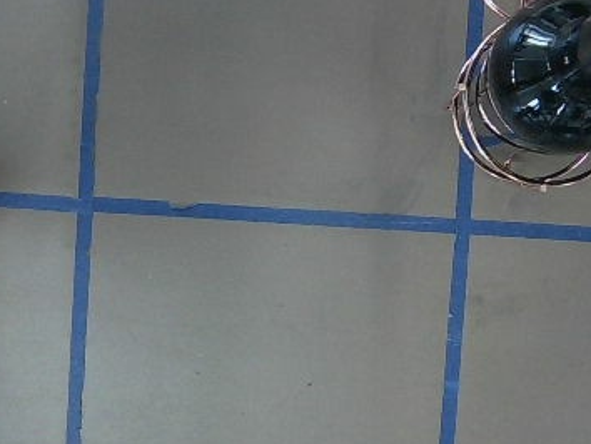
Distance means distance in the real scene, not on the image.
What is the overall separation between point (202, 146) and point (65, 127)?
0.09m

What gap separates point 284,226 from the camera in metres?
0.51

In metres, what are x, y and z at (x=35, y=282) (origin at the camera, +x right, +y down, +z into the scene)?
(-0.168, 0.039, 0.529)

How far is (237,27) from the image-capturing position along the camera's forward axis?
49.8cm

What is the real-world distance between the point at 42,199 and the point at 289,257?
0.17m

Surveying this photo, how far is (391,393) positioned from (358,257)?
91 mm

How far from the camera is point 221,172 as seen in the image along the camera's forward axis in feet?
1.67

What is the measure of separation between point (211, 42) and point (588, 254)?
0.914 ft

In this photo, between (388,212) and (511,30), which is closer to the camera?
(511,30)

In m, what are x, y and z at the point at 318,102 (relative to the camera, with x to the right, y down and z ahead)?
(0.014, -0.077, 0.495)

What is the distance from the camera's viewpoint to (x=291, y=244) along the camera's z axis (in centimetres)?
50.5

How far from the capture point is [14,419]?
539 millimetres

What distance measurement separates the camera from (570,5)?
30.5 centimetres

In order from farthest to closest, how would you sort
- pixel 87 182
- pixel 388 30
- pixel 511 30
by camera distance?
pixel 87 182 → pixel 388 30 → pixel 511 30

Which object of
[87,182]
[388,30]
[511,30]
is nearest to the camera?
[511,30]

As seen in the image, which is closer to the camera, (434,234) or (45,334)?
(434,234)

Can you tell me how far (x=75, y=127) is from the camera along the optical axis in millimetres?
517

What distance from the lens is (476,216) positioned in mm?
488

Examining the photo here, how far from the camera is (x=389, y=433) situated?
507 millimetres

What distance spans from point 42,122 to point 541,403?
0.37 meters

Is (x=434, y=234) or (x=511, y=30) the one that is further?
(x=434, y=234)

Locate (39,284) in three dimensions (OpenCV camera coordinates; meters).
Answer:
(-0.166, 0.040, 0.529)

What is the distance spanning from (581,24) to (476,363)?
27.1cm
